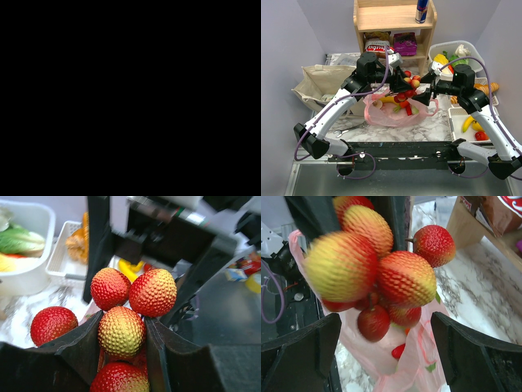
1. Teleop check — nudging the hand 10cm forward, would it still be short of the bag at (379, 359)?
No
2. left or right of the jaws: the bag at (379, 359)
Left
